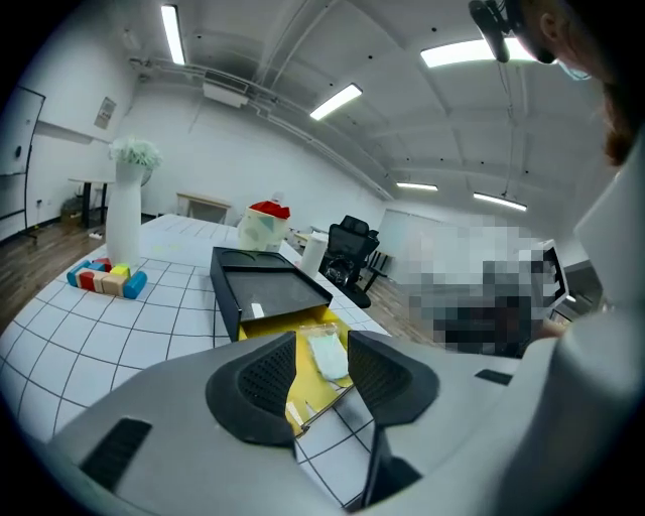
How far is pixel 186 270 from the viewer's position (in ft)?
1.048

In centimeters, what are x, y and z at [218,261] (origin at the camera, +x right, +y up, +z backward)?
(-21.9, -0.9, -28.1)

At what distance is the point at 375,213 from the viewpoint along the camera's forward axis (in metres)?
5.530

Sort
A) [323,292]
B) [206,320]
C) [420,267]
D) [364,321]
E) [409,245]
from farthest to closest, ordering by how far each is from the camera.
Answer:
[409,245] > [420,267] > [364,321] > [323,292] > [206,320]

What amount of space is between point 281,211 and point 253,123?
12.688 ft

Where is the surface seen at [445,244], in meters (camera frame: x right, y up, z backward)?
(3.617, 0.380, -3.760)

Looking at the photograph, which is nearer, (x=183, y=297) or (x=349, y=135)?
(x=183, y=297)

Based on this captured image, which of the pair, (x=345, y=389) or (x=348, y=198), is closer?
(x=345, y=389)

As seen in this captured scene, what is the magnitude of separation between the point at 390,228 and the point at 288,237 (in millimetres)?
3842

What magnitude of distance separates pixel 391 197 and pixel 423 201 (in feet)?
3.937

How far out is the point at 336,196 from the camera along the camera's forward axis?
4.431m

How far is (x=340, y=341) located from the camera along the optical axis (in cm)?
29.1

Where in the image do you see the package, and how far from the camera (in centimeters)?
(329,359), 23.4 centimeters

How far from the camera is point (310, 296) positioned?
326 mm

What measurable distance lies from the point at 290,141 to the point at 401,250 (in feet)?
15.426

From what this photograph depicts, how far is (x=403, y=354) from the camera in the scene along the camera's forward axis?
6.3cm

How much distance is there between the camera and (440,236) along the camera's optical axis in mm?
3952

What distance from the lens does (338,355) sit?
0.248 metres
